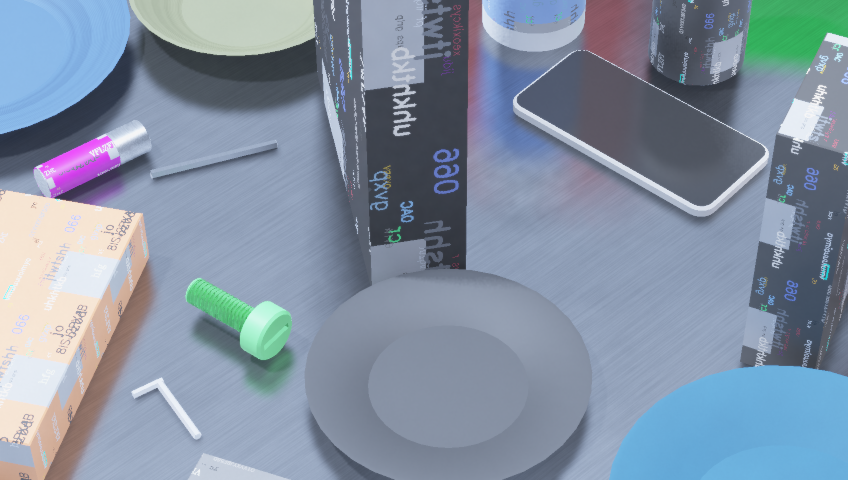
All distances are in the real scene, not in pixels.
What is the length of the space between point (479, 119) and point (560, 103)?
51mm

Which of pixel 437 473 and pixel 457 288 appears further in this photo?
pixel 457 288

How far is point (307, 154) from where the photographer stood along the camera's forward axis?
1222 mm

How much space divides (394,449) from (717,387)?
175mm

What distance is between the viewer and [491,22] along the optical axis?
4.233 feet

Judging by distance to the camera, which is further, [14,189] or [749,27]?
[749,27]

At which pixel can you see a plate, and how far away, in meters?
(448, 377), 1.090 meters

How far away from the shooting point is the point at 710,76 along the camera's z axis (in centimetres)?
125.0

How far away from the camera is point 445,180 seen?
1088mm

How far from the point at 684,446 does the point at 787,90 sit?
308 mm

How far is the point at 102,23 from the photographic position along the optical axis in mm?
1290

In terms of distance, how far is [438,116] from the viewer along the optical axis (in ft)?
3.46

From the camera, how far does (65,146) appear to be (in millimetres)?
1228

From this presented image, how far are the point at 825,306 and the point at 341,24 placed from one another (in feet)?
0.99

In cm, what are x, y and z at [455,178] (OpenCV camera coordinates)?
(1.7, -3.3, 108.8)

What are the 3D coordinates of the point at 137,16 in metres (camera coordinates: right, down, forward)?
(-0.183, -0.143, 1.278)

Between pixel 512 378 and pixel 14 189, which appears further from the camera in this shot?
pixel 14 189

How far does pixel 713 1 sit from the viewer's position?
47.53 inches
